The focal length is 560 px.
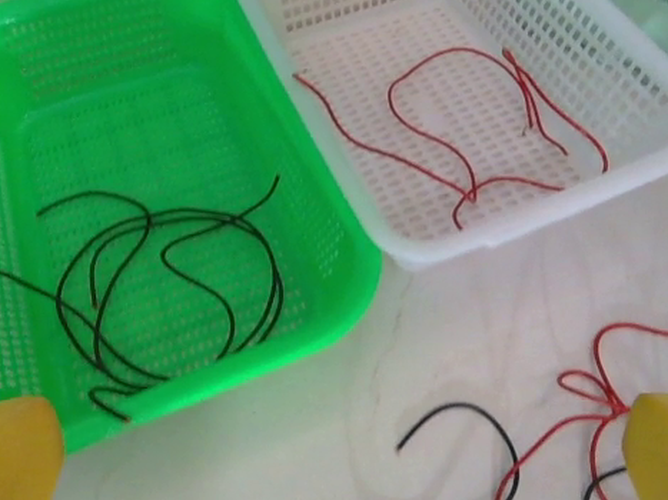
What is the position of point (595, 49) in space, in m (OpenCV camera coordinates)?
(0.210, -0.161, 0.441)

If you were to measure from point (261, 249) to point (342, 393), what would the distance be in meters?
0.126

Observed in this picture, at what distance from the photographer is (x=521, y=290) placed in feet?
1.406

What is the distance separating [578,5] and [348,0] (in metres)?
0.217

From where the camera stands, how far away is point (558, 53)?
1.553 feet

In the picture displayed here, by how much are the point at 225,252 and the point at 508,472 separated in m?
0.252

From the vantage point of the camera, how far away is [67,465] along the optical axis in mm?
372

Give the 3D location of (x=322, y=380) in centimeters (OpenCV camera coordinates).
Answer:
(-0.8, 9.1, 39.7)

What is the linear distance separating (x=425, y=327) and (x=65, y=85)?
1.269ft

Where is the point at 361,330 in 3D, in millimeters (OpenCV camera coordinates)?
(20, 58, 414)

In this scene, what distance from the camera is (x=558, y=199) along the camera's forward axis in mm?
344

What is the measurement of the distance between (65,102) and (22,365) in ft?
0.854

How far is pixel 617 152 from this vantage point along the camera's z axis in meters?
0.448

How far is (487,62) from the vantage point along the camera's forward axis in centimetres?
53.5

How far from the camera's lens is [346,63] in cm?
53.5

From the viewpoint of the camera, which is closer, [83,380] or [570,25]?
[83,380]

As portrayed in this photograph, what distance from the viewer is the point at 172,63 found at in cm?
52.8

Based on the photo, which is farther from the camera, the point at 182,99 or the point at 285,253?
the point at 182,99

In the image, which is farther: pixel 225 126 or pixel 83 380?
pixel 225 126

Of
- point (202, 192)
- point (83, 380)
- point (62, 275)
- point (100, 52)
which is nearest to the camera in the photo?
point (83, 380)

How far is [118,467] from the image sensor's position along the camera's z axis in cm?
37.1

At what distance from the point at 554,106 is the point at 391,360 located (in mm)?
271

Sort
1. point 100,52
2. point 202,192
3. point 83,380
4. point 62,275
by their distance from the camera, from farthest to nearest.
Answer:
point 100,52, point 202,192, point 62,275, point 83,380
